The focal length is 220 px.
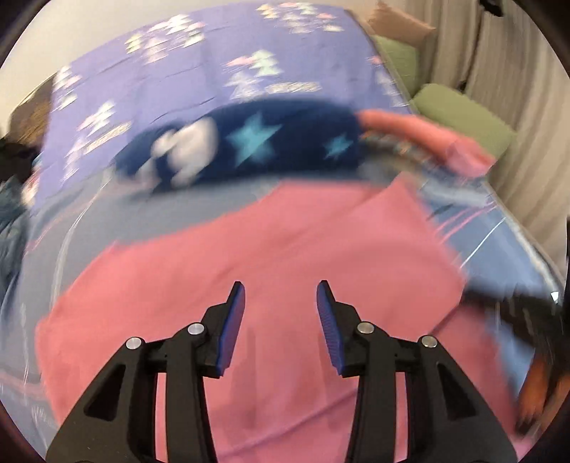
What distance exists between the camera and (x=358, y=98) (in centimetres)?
63.5

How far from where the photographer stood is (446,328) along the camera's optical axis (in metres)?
0.13

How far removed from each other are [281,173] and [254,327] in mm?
183

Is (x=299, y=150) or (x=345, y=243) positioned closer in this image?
(x=345, y=243)

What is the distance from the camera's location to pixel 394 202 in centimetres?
22.1

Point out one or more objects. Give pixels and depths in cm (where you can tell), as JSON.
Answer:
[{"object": "pink cloth", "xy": [249, 242], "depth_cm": 19.5}, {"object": "curtain", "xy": [517, 71]}, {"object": "purple patterned sheet", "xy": [178, 82], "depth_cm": 50.9}]

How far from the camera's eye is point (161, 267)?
17.3cm

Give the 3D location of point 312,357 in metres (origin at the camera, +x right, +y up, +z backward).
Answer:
(0.020, -0.086, -0.131)

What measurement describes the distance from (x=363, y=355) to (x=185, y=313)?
136 mm

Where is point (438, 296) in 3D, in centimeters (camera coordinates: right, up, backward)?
(13.6, -5.7, -15.0)

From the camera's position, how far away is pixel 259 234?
0.20m

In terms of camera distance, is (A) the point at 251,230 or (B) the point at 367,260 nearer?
(B) the point at 367,260

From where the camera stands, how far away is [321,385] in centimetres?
11.8

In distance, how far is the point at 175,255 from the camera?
18.3cm

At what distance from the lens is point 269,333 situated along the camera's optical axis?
0.468ft

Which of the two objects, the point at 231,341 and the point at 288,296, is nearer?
the point at 231,341

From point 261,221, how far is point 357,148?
5.77 inches
